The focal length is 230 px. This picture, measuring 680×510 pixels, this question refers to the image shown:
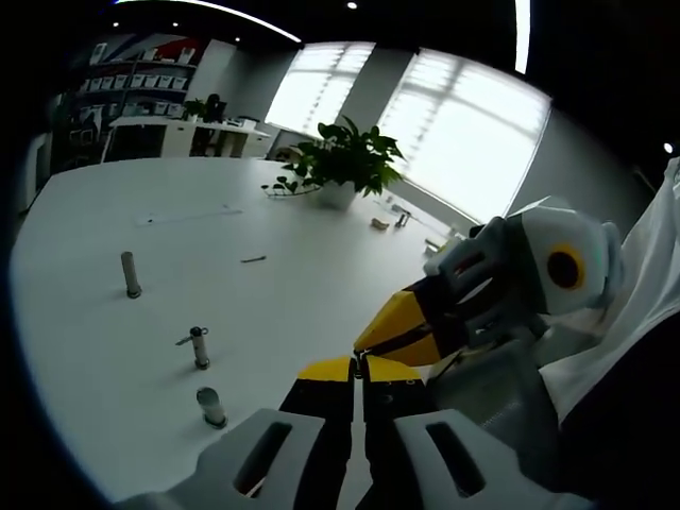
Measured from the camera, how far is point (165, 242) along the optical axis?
1.016 ft

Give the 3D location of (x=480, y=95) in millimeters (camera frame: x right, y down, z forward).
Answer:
(1398, -1821, 1701)

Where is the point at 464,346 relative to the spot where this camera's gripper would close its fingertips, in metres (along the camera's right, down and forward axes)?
(0.068, -0.001, 0.011)

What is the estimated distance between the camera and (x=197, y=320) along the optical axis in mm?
238

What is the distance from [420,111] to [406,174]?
0.82m

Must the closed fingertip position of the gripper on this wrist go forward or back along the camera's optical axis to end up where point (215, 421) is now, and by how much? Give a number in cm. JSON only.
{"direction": "forward", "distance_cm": 2.5}

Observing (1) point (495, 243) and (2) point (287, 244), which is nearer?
(1) point (495, 243)

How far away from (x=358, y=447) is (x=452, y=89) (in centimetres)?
292.9

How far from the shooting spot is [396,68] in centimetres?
203.2

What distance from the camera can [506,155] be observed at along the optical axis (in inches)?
69.88

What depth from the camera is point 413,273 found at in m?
0.65

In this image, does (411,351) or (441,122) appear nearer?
(411,351)

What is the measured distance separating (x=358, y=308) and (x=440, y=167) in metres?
2.25

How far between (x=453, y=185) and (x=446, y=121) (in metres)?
0.75

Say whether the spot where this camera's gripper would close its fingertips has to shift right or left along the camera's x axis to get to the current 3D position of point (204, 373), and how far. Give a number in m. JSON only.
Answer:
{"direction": "left", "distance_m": 0.173}

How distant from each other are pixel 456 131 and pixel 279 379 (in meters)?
2.61

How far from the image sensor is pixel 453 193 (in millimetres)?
2165

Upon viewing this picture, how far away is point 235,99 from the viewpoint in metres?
3.71

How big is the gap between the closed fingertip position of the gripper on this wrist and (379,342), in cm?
1.7

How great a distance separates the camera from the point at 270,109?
328.5cm

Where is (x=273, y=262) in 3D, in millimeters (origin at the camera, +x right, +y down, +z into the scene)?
(-158, 8, 418)

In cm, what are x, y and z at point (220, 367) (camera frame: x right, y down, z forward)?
(-15.6, 12.6, 20.6)

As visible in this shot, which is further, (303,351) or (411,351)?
(303,351)

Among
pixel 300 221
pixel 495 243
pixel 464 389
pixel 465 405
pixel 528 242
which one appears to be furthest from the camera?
pixel 300 221

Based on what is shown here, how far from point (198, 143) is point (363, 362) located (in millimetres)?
3967

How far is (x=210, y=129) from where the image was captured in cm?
262.0

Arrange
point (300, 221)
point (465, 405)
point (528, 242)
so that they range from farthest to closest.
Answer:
point (300, 221) → point (465, 405) → point (528, 242)
